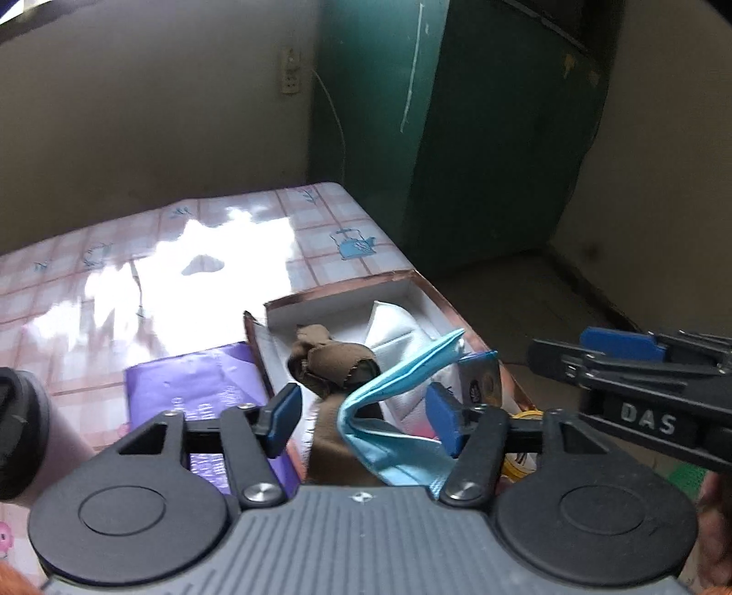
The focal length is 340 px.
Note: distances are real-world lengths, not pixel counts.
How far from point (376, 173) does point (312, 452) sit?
0.75 meters

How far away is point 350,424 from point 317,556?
0.14 m

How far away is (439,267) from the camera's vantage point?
3.163 feet

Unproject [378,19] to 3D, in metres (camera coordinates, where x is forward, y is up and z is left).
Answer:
(0.583, 0.693, -0.030)

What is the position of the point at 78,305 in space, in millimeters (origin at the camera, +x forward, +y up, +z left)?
(306, 10, 349)

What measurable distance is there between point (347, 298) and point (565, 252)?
120.4cm

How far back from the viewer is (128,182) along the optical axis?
0.83m

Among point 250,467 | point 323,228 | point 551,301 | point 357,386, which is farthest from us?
point 551,301

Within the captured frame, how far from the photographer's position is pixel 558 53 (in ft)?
1.90

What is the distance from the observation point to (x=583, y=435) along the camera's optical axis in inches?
3.00

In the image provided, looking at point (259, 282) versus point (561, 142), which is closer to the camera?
point (259, 282)

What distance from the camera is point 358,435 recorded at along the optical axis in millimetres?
180

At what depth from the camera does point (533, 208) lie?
99.8cm

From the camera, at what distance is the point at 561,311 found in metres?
1.12

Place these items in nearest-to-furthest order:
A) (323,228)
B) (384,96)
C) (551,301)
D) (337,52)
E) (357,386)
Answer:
(357,386), (323,228), (384,96), (337,52), (551,301)

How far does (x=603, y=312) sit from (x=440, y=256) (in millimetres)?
764

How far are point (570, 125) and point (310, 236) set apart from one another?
91.4cm

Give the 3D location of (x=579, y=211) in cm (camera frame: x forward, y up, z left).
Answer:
(107.4, 38.5, -81.3)

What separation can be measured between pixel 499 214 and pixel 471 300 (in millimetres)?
299

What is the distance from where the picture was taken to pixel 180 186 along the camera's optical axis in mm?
954

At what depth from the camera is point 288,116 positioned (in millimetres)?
984

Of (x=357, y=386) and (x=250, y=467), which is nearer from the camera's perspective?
(x=250, y=467)

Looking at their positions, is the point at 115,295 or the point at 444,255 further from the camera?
the point at 444,255
